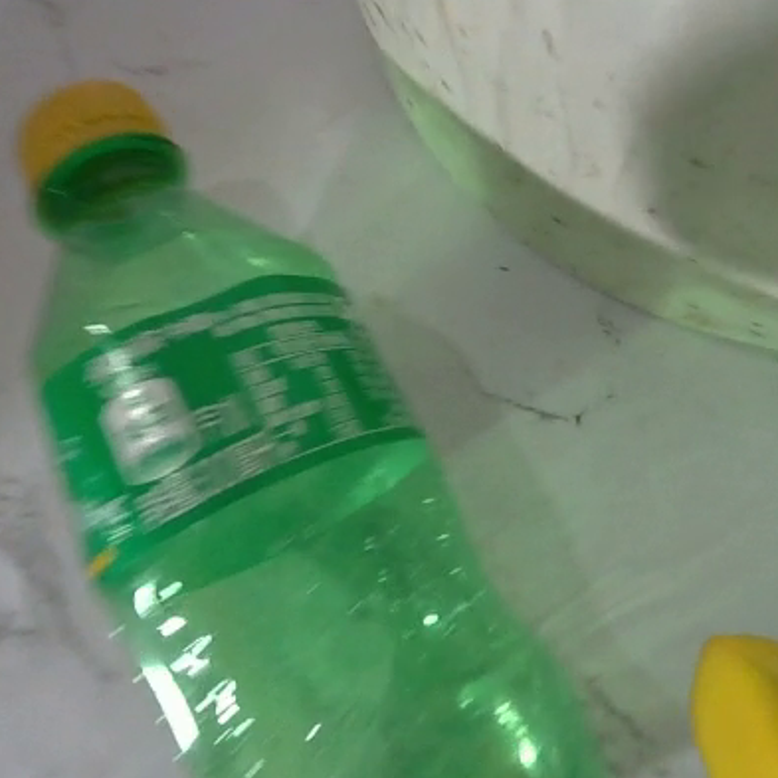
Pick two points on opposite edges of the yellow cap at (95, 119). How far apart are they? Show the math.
Actual size ≈ 2.6 cm
Edges: (18, 152), (144, 99)
Size in pixels = √((144 - 18)² + (152 - 99)²) = 137 px
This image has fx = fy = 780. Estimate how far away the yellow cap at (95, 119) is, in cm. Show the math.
Distance from the camera = focal length × actual size / size in pixels = 780 × 2.6 / 137 = 14.8 cm
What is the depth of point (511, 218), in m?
0.156
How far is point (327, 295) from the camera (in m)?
0.134
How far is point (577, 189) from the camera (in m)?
0.120
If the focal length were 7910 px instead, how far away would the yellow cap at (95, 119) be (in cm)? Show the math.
Distance from the camera = focal length × actual size / size in pixels = 7910 × 2.6 / 137 = 150.1 cm
